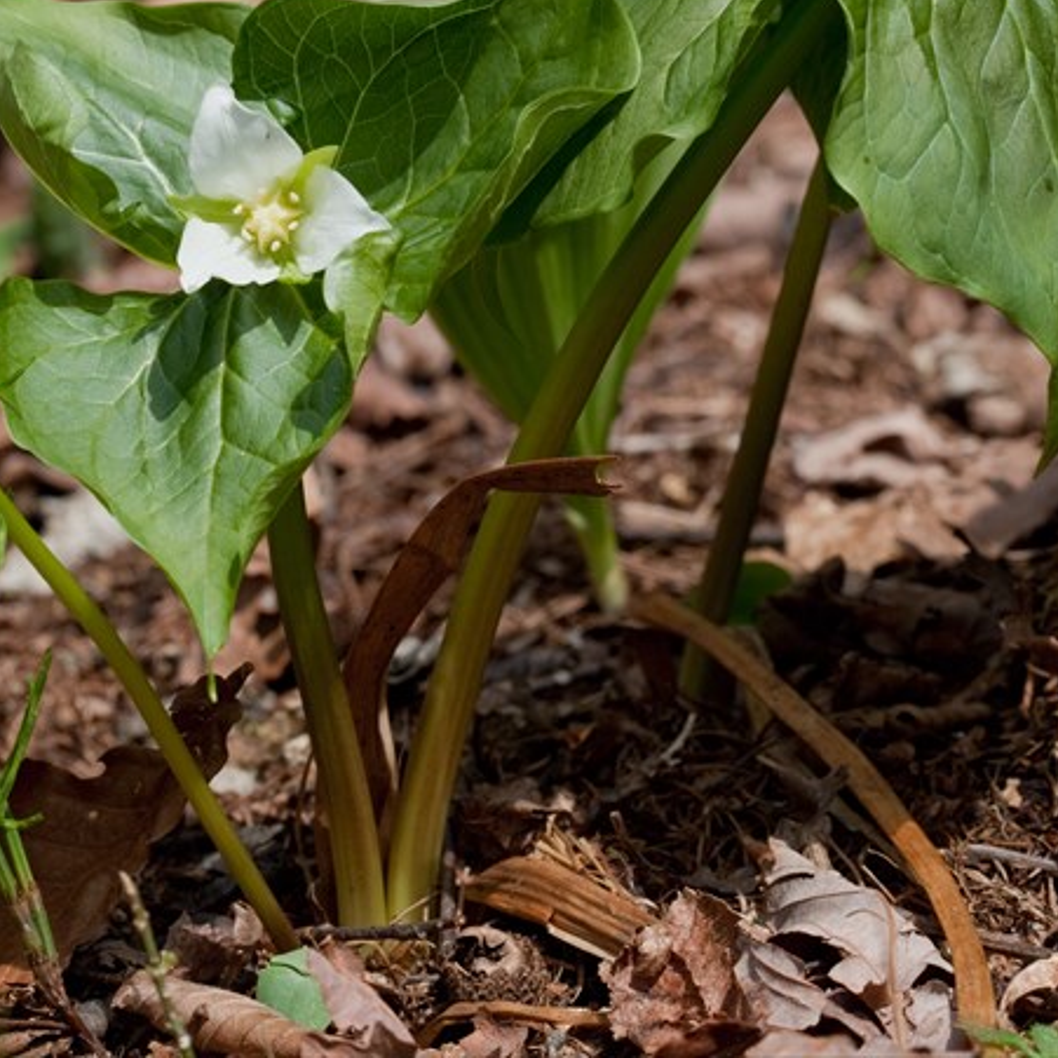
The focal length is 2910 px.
Question: Estimate depth: the dry brown leaf at 864,791. Report lengths in cm. Round it. Answer in a sentence.
Answer: The dry brown leaf at 864,791 appears at a camera distance of 61cm.

Question: Give an estimate of the distance between the dry brown leaf at 864,791 and the broad green leaf at 536,327. Report lengths in cm. Round it. Answer in a sentence.
Answer: The segment joining the dry brown leaf at 864,791 and the broad green leaf at 536,327 has a length of 13cm.

